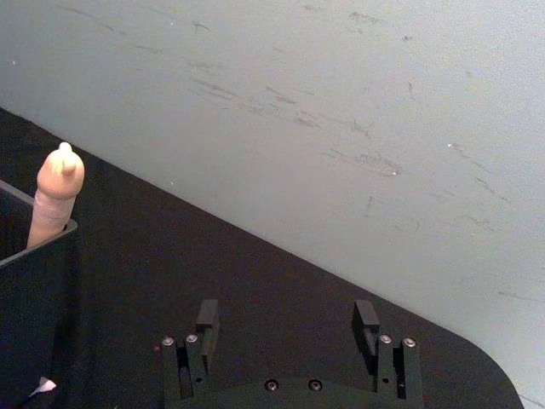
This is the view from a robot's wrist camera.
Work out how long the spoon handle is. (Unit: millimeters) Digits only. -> 45
